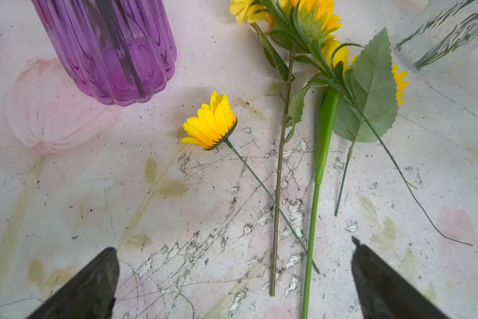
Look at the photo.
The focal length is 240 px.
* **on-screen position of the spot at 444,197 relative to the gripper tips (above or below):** above
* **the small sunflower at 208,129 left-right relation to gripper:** left
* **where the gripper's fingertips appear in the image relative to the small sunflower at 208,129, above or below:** below
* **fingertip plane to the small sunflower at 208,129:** 12.5 cm
